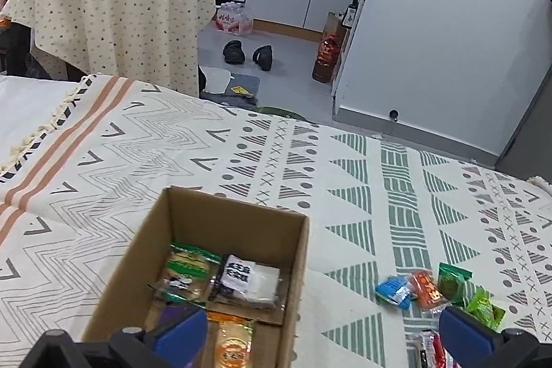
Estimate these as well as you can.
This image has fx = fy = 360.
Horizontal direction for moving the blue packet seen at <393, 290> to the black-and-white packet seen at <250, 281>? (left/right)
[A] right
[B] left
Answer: B
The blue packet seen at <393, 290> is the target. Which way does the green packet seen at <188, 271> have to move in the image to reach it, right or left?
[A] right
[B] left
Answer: A
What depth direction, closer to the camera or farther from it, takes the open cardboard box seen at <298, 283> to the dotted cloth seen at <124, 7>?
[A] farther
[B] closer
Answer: A
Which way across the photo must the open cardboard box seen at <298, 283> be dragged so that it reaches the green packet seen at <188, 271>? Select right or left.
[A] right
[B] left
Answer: B
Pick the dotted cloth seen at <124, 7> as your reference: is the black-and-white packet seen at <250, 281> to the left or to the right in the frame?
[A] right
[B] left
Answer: A
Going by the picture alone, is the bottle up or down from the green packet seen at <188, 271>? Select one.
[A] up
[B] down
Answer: A
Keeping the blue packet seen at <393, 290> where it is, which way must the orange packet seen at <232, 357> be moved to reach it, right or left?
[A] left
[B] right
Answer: B
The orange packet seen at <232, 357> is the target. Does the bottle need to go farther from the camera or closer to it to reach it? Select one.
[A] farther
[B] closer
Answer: B
